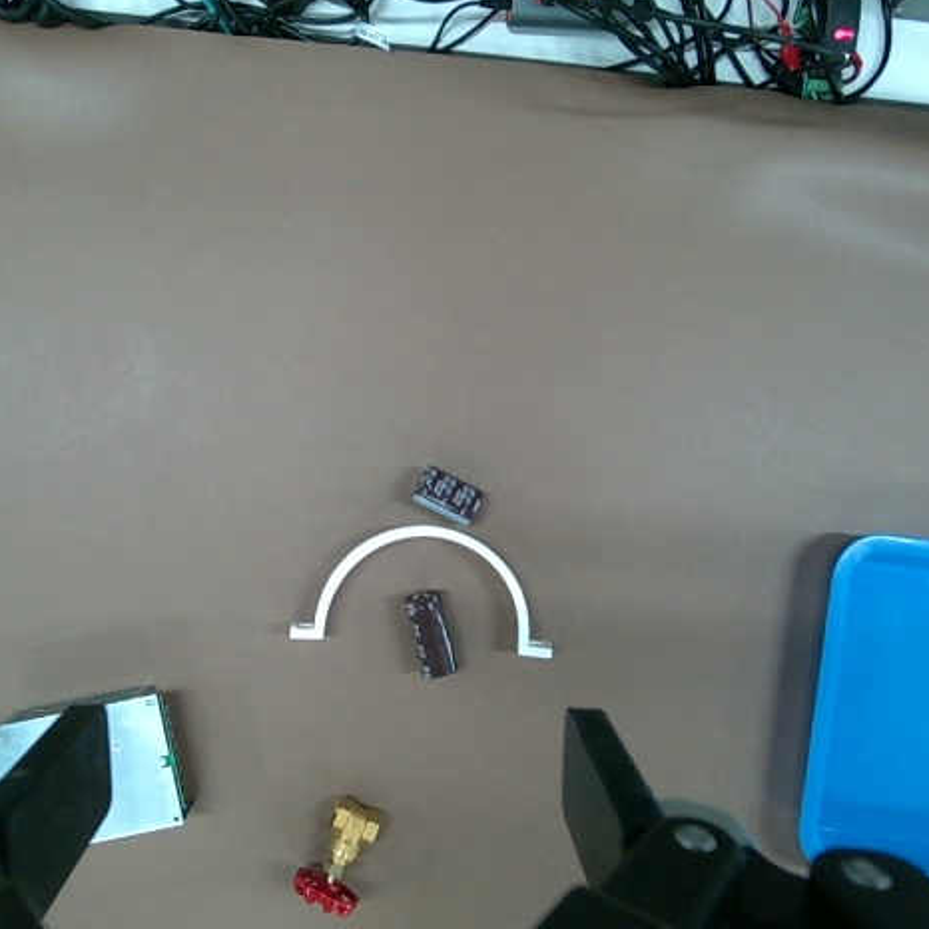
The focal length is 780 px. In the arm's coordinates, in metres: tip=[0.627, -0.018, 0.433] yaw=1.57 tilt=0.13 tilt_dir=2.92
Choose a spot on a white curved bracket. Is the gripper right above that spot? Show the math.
White curved bracket: at (302, 630)
Going straight down, the gripper lands at: (357, 564)
Error right in the image ≈ -0.043 m
Error up in the image ≈ -0.049 m
Image right, in the arm's axes = (cos(yaw), sin(yaw)) = (cos(1.57), sin(1.57)) = (0.001, 1.000)
Image up, in the arm's axes = (-sin(yaw), cos(yaw)) = (-1.000, 0.001)
Move = error right × image right + error up × image up = -0.043 × (0.001, 1.000) + (-0.049) × (-1.000, 0.001) = (0.049, -0.043) m
Target = tip + move = (0.627, -0.018) + (0.049, -0.043) = (0.676, -0.061) m
Length of the move = √(0.049² + (-0.043)²) = 0.065 m
Lined up (within 0.02 m)? 0.065 ≥ 0.02, so no
